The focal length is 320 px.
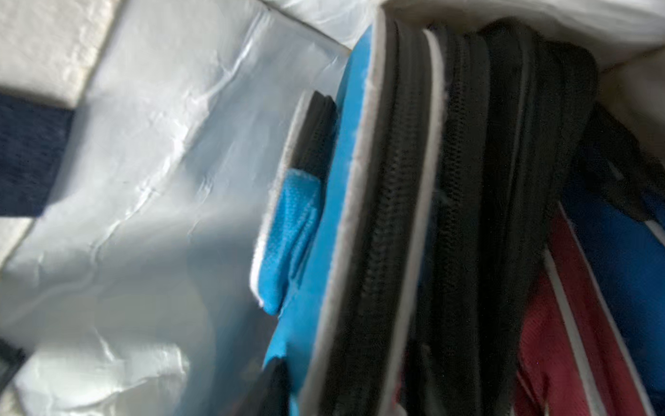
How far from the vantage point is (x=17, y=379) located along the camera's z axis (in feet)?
0.432

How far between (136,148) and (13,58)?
0.036 metres

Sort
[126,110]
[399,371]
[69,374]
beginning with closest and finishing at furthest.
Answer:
1. [399,371]
2. [126,110]
3. [69,374]

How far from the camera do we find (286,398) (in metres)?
0.072

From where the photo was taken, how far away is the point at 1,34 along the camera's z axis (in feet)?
0.282

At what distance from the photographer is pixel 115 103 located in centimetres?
10.7

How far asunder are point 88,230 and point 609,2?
18.2cm

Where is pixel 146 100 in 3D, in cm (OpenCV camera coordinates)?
(-6.1, -3.3, 11.1)

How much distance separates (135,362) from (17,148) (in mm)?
93

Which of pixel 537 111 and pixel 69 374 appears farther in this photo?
pixel 69 374

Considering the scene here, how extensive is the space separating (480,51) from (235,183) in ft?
0.345

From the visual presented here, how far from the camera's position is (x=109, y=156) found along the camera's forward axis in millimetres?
114

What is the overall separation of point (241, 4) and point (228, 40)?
0.012 meters

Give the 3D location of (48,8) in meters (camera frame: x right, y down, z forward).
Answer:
(-0.072, -0.048, 0.088)

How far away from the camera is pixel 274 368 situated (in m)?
0.074

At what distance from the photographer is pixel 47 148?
10.3 cm

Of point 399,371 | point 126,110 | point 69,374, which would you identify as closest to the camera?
point 399,371

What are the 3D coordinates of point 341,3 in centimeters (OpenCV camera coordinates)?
(0.3, -6.8, 11.2)

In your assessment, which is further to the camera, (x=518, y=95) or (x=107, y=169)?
(x=107, y=169)

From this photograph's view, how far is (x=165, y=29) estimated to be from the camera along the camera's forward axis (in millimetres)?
103

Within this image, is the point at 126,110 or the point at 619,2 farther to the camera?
the point at 126,110

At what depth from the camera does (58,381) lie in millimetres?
138
